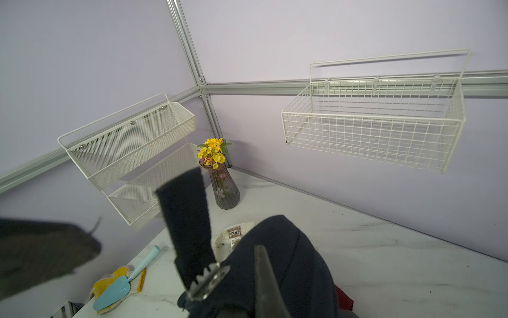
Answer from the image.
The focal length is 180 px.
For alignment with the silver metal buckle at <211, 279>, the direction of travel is left.
